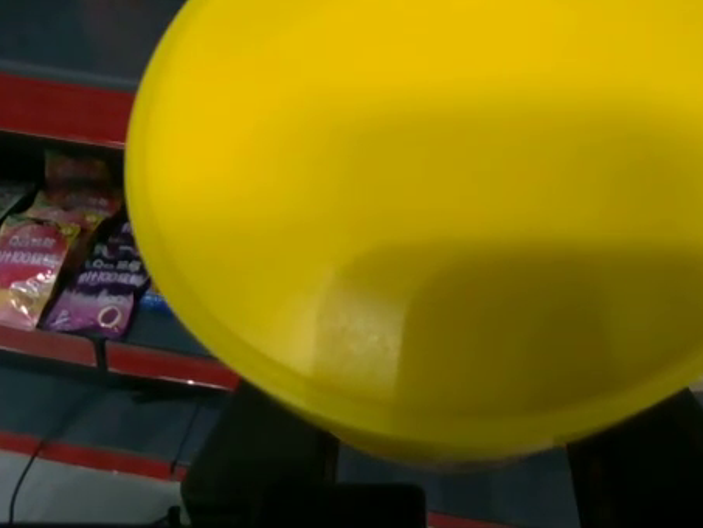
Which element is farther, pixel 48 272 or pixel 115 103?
pixel 48 272

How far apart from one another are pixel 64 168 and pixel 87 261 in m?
0.208

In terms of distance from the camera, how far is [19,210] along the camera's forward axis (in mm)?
862

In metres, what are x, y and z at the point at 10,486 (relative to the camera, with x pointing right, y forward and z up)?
(-0.672, 1.079, -0.442)

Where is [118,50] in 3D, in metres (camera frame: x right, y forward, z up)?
(-0.175, 0.404, 0.162)

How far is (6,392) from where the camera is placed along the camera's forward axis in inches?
43.06

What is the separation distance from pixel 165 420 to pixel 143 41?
0.820m

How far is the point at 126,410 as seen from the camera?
1.058 metres

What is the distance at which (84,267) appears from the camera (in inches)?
31.24

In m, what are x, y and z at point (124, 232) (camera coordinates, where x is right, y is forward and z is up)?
(-0.350, 0.831, 0.049)

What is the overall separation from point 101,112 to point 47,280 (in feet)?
1.623

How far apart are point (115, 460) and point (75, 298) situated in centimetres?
42.0

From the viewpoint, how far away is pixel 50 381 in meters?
1.098

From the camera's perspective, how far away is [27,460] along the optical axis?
3.598 ft

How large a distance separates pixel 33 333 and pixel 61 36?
47.8 cm

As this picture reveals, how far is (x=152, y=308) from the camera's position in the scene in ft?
2.465

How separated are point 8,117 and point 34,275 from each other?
461 millimetres

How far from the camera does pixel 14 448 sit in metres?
1.074

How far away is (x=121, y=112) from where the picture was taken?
1.207ft
